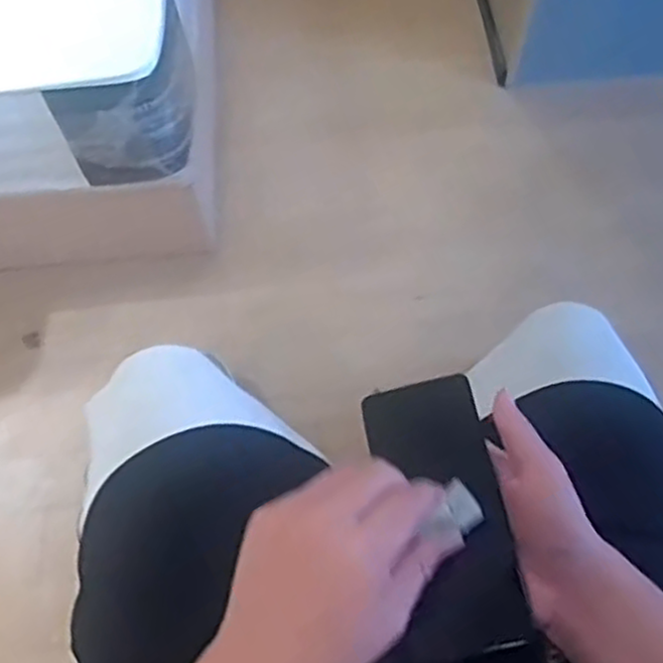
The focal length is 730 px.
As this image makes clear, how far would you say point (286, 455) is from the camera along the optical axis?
66.7 cm

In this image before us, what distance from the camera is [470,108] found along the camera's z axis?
1.64 meters

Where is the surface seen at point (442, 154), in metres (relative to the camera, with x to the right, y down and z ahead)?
(0.268, -0.425, 1.681)

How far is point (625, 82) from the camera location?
122.5 centimetres

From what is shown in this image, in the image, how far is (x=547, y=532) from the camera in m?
0.46

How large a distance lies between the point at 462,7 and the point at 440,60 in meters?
0.14

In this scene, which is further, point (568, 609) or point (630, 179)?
point (630, 179)

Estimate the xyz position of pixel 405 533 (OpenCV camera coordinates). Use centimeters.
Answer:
(4.0, 10.2, 39.6)

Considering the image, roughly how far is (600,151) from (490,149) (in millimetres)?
299

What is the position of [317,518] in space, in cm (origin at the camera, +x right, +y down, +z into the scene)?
(-0.5, 9.1, 38.4)

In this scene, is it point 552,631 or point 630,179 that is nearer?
point 552,631

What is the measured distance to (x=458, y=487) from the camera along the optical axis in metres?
0.44

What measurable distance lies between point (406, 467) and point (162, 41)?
29.65 inches

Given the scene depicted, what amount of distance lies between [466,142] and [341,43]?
1.321ft

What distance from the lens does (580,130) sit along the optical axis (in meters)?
1.41

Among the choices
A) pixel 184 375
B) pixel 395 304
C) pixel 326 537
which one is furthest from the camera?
pixel 395 304

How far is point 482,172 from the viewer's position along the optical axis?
162.6 centimetres

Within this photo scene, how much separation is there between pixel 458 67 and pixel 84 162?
0.95 m

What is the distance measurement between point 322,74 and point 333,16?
0.15 meters

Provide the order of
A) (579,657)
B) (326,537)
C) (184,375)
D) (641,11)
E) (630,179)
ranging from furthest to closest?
(630,179) > (641,11) > (184,375) > (579,657) > (326,537)

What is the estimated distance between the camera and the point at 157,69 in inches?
38.64

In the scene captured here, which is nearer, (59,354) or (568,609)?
(568,609)

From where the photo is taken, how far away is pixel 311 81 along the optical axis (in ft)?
5.71
